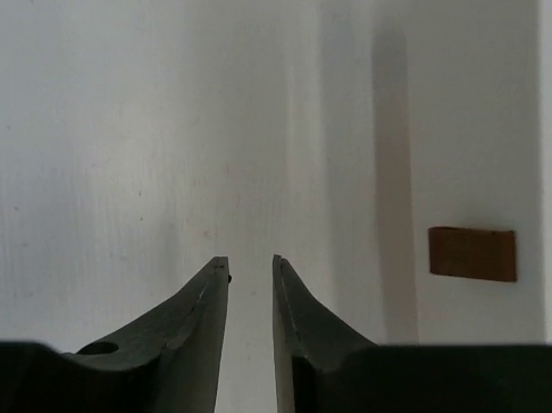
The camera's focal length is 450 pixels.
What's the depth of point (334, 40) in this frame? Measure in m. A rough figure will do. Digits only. 0.26
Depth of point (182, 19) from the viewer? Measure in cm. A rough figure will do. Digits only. 23
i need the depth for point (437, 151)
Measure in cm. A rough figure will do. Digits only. 21
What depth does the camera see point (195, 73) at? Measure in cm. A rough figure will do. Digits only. 23
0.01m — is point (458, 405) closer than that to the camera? No
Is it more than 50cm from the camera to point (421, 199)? No
